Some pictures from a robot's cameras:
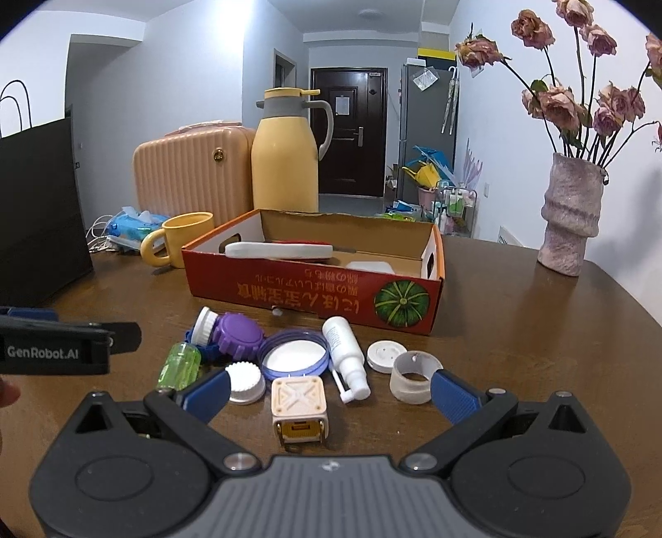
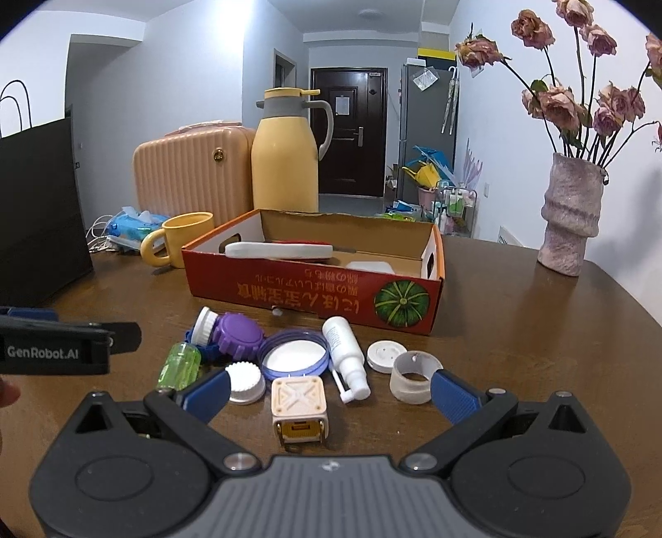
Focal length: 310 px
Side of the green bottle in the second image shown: left.
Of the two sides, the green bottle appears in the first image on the left.
